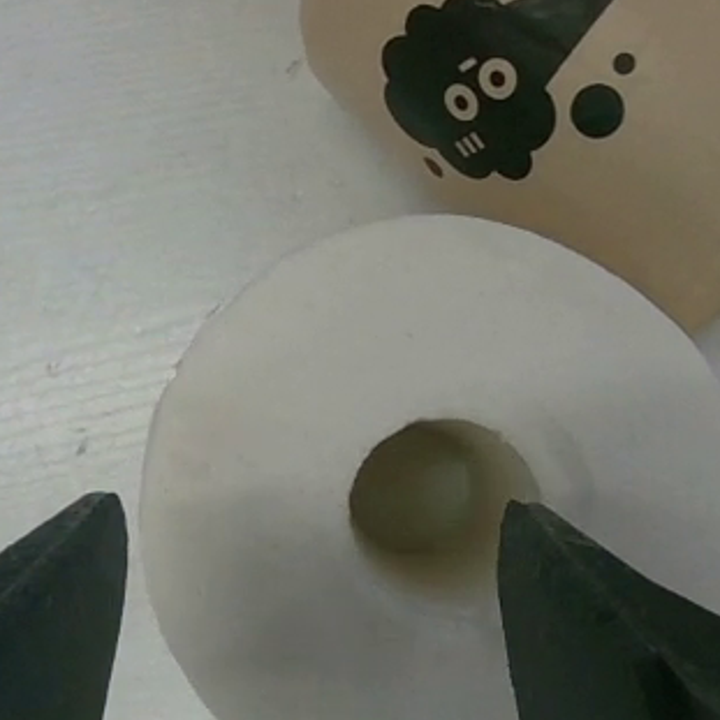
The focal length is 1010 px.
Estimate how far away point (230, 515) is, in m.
0.182
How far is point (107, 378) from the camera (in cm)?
28.6
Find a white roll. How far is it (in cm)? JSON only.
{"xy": [441, 371], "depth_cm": 18.3}
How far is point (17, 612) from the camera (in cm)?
9.6
